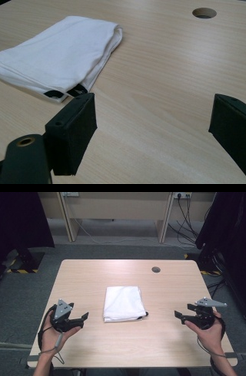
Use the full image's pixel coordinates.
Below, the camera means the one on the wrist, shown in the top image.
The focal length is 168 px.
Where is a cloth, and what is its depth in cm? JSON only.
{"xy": [57, 54], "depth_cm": 27.4}
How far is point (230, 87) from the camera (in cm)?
22.7
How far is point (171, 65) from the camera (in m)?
0.27
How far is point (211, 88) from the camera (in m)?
0.23
